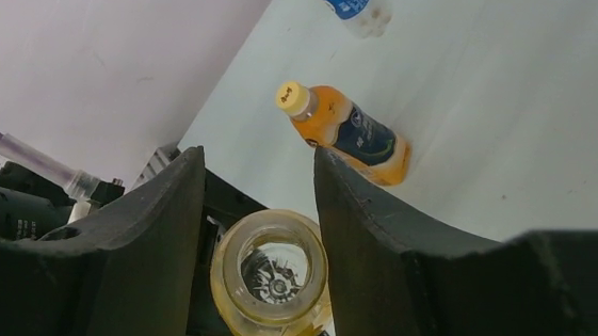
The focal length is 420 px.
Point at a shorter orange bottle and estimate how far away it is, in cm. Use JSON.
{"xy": [326, 118], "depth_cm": 40.9}
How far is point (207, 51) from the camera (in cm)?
91.3
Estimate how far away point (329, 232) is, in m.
0.113
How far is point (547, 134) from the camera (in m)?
0.431
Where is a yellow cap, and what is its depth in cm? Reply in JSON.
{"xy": [293, 95], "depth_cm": 39.2}
